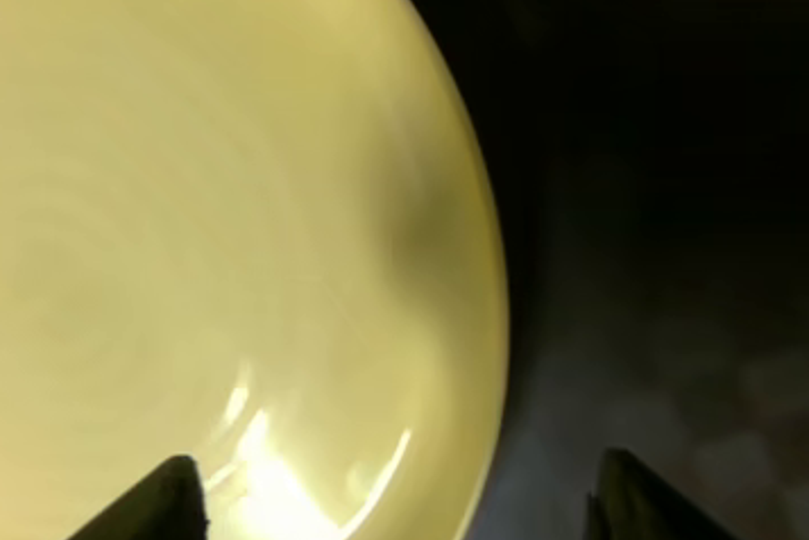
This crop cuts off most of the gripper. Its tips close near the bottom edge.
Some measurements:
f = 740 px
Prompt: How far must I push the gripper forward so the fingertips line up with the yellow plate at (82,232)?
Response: 0.069 m

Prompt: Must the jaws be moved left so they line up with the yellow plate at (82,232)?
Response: Yes

